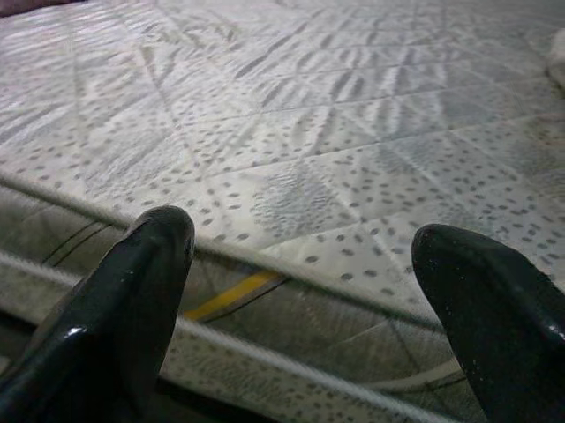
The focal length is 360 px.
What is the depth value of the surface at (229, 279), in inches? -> Depth: 10.2 inches.
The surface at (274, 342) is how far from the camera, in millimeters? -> Close to 260 millimeters.
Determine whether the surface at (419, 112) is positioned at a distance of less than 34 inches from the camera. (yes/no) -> Yes
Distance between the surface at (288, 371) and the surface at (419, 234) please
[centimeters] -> About 20.7 centimeters, straight-line.
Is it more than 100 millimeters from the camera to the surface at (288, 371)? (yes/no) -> Yes
